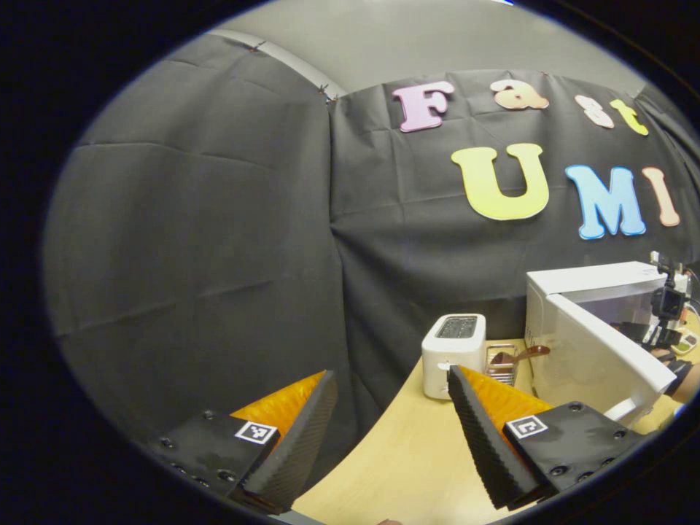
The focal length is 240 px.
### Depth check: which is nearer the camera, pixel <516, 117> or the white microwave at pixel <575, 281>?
The white microwave at pixel <575, 281> is closest.

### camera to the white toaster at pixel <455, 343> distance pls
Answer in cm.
Maybe 41.1 cm.

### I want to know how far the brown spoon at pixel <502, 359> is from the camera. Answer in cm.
About 39.9 cm from the camera.

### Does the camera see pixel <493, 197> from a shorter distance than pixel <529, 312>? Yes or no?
No.

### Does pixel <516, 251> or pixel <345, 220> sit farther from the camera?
Pixel <345, 220> is farther.

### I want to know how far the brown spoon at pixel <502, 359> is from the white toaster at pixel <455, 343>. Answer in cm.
About 14.3 cm, straight-line.

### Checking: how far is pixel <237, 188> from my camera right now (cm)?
Around 60.7 cm.

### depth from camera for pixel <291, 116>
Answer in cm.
Estimated at 79.6 cm.

